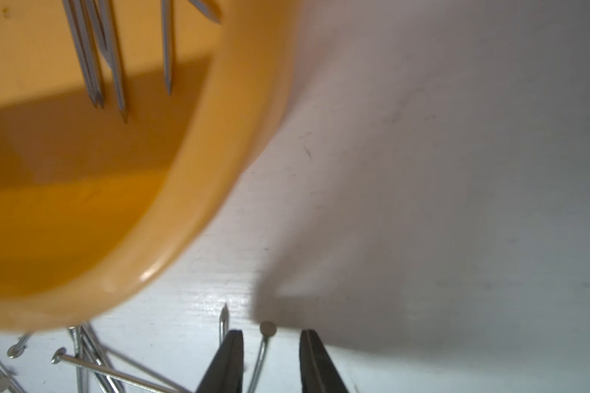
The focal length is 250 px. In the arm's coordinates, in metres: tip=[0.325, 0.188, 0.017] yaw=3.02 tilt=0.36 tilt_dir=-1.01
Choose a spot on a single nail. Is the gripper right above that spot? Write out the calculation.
Single nail: at (267, 329)
Spot straight below the gripper: (276, 328)
Error right in the image ≈ -0.003 m
Error up in the image ≈ 0.000 m
Image right, in the arm's axes = (cos(yaw), sin(yaw)) = (cos(3.02), sin(3.02)) = (-0.993, 0.121)
Image up, in the arm's axes = (-sin(yaw), cos(yaw)) = (-0.121, -0.993)
Move = error right × image right + error up × image up = -0.003 × (-0.993, 0.121) + 0.000 × (-0.121, -0.993) = (0.003, 0.000) m
Target = tip + move = (0.325, 0.188) + (0.003, 0.000) = (0.328, 0.188) m
Distance to move = √(0.003² + 0.000²) = 0.003 m
Lined up (within 0.02 m)? 0.003 < 0.02, so yes
